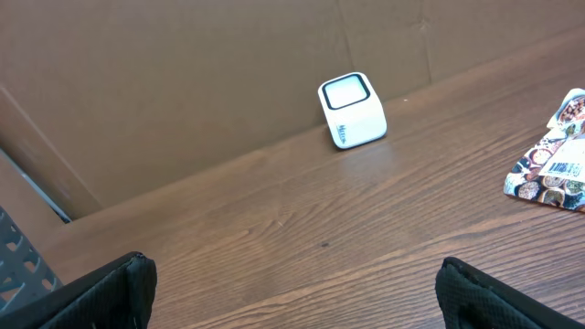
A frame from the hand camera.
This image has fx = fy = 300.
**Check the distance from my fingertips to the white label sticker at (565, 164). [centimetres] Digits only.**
31.3

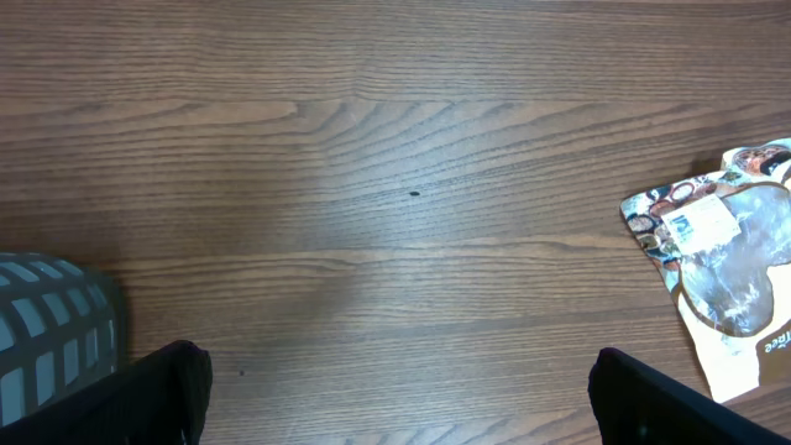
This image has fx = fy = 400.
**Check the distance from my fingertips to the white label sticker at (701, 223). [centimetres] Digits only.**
37.3

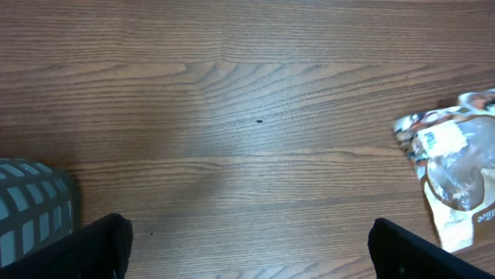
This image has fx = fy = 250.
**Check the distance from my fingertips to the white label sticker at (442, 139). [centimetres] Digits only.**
37.5

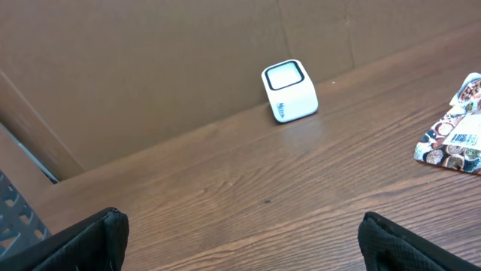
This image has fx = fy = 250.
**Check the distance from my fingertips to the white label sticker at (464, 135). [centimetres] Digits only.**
31.4

